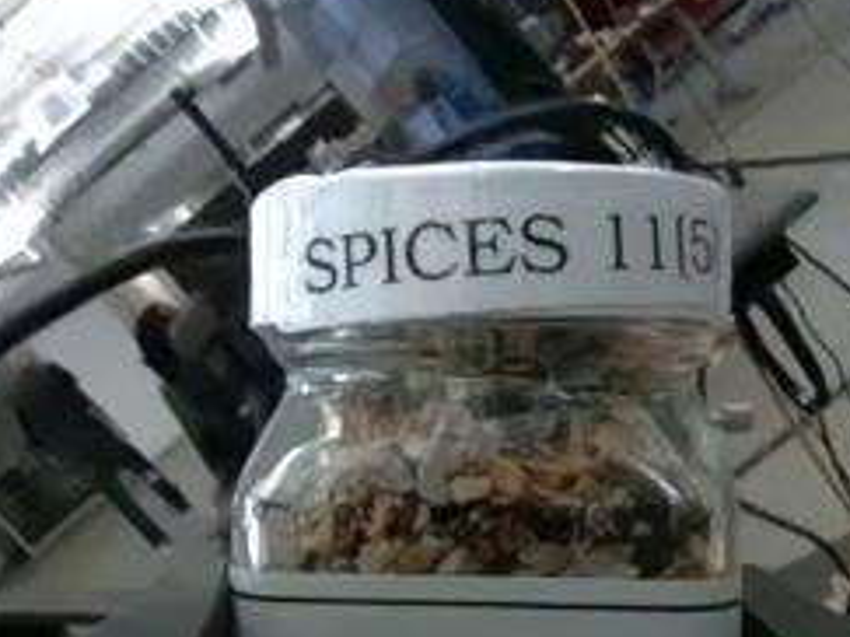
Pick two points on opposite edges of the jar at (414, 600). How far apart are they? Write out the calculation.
Real span ≈ 4.1 cm
Endpoints: (229, 600), (743, 600)
Apparent span = 743 - 229 = 514 px
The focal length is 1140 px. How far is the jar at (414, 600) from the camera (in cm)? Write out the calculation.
Distance from the camera = focal length * real span / apparent span = 1140 * 4.1 / 514 = 9.1 cm
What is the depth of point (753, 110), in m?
5.448
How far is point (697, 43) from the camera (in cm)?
523.2
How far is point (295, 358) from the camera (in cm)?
9.5
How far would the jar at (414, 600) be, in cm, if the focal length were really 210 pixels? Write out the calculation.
Distance from the camera = focal length * real span / apparent span = 210 * 4.1 / 514 = 1.7 cm
